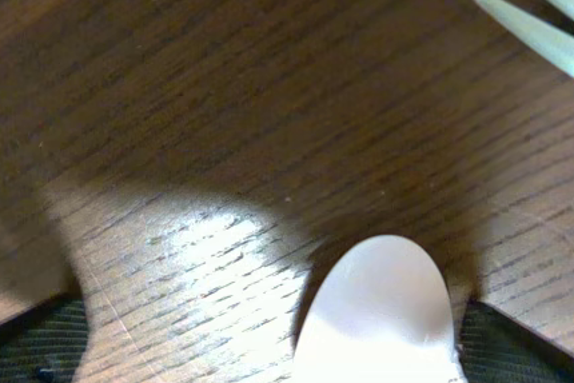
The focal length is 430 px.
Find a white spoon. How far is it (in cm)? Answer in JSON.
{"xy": [375, 358], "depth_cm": 10.0}
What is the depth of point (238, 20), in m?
0.070
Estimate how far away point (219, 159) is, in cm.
8.0
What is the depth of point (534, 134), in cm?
7.7
